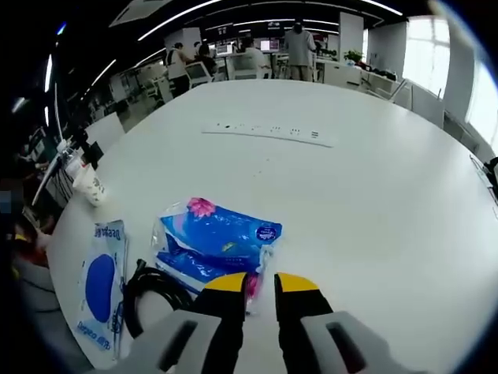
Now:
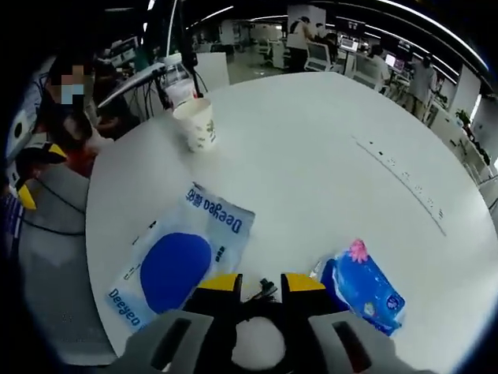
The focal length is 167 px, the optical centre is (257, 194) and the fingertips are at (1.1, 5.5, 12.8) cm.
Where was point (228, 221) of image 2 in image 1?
[113, 234]
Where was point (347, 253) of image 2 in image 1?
[188, 214]
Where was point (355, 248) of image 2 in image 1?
[196, 206]
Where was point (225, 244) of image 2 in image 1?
[116, 250]
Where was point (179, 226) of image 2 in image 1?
[94, 255]
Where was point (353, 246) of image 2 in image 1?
[193, 206]
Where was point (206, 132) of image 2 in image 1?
[95, 187]
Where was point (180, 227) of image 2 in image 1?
[95, 255]
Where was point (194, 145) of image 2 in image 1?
[93, 201]
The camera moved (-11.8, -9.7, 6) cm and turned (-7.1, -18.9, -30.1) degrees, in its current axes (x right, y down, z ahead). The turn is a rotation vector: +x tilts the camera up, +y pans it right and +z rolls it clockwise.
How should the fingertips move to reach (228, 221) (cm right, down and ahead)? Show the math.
In image 1: (113, 234)
Lens distortion: too large to triangulate
Depth ≈ 18.2 cm
Right of the camera = (x − centre x) × depth / focal length = (228 − 257) × 18.2 / 167 = -3.2 cm
Down from the camera = (y − centre y) × depth / focal length = (221 − 194) × 18.2 / 167 = 2.9 cm
Offset = (right, down, depth) − fingertips = (-3.2, 2.9, 18.2) − (1.1, 5.5, 12.8) = (-4.3, -2.6, 5.4) cm
Between the fingers? no
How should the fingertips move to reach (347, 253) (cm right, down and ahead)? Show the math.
In image 1: (188, 214)
Lens distortion: too large to triangulate
Depth ≈ 16.0 cm
Right of the camera ≈ 10.2 cm
Down from the camera ≈ 6.7 cm
Offset = (right, down, depth) − fingertips = (10.2, 6.7, 16.0) − (1.1, 5.5, 12.8) = (9.1, 1.2, 3.2) cm
Between the fingers? no
